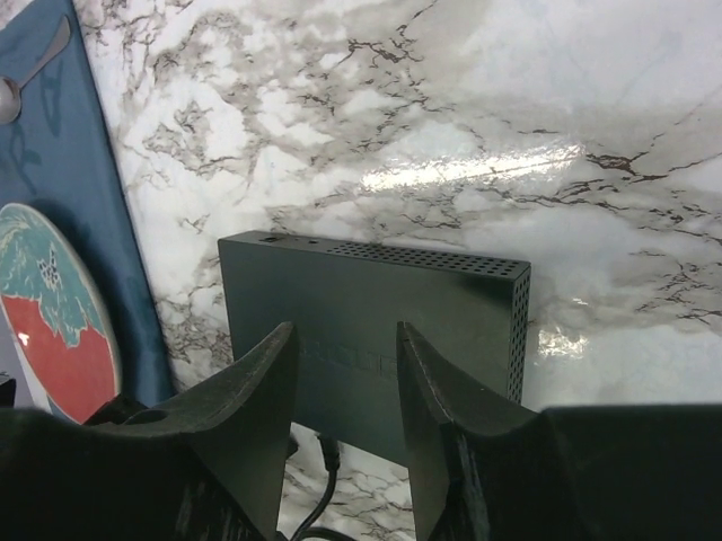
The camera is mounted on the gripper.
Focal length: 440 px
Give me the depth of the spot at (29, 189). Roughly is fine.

It's about 39 cm away.

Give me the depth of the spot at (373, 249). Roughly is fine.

It's about 20 cm away.

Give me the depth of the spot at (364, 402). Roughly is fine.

It's about 21 cm away.

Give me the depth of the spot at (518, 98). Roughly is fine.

It's about 16 cm away.

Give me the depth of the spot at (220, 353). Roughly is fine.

It's about 31 cm away.

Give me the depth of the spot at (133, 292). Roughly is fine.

It's about 33 cm away.

